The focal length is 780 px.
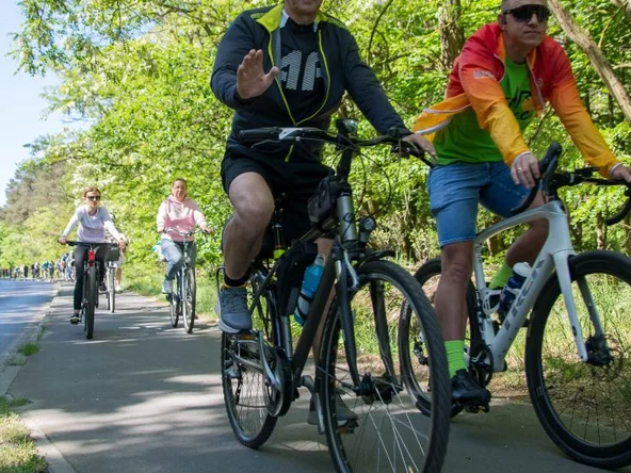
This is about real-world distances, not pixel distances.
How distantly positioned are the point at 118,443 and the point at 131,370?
8.34ft

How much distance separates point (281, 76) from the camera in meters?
3.61

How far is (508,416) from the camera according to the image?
4364 millimetres

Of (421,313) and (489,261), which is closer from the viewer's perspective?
(421,313)

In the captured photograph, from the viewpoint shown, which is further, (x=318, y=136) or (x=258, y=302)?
(x=258, y=302)

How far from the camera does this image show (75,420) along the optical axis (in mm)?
4642

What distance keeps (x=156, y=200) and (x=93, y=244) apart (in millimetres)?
7581

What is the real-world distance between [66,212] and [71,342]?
2413 inches

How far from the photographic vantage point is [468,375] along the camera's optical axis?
348 cm

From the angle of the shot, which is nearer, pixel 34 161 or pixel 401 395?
pixel 401 395

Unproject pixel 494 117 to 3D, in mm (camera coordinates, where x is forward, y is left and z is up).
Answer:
(3474, -784, 527)

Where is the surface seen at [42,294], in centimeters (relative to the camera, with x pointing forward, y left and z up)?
(2599, 926, -197)

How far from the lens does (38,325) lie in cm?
1145

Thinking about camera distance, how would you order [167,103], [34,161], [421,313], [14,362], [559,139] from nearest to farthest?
[421,313]
[14,362]
[559,139]
[167,103]
[34,161]

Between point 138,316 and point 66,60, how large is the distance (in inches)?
175

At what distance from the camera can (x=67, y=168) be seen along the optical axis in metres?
34.8

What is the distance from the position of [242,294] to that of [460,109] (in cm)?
141

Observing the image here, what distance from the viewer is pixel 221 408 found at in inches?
194

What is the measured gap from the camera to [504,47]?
149 inches

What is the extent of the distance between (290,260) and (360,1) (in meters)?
6.60

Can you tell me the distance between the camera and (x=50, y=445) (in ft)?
13.1

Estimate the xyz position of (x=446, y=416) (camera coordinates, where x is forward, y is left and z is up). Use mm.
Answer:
(2562, -413, -571)

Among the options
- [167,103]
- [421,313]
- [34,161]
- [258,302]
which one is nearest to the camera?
[421,313]
